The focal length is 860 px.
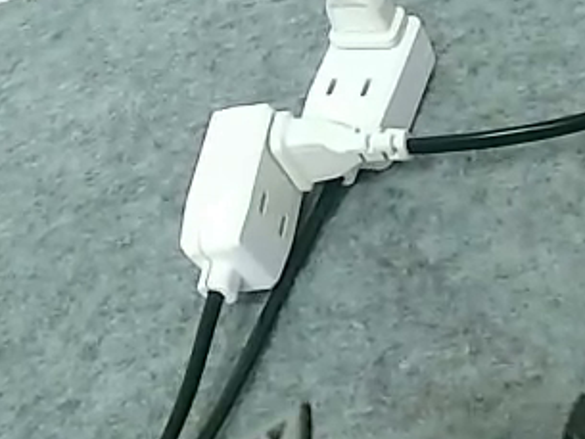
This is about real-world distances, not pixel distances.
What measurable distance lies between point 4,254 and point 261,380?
127 mm

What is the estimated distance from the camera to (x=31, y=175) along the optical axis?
1.128 ft

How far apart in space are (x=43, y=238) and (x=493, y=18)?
174mm

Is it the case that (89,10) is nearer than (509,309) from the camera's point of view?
No

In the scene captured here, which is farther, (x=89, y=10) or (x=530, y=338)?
(x=89, y=10)

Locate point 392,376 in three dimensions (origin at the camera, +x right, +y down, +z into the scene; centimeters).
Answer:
(2.6, 4.1, 22.1)

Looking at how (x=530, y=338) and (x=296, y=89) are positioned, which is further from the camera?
(x=296, y=89)

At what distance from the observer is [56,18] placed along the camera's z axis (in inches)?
16.38

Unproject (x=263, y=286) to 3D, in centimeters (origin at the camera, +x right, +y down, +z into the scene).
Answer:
(-0.8, 1.9, 24.7)

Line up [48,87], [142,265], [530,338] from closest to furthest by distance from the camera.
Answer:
[530,338] → [142,265] → [48,87]

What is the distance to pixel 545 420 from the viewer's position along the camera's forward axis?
195 mm

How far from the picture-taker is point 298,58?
32.6 centimetres

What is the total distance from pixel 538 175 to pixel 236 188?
8.5 centimetres

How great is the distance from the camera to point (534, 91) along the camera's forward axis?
0.871 ft

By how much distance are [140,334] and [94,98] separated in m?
0.129

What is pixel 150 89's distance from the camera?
351 millimetres

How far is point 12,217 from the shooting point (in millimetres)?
331

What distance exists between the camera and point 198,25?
0.367m

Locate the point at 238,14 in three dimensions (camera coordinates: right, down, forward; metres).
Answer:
(-0.021, -0.082, 0.360)

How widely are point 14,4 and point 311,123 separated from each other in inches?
9.66

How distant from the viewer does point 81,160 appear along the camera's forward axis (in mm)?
337

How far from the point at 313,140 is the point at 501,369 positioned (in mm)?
85

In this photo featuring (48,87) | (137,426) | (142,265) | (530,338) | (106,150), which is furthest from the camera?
(48,87)
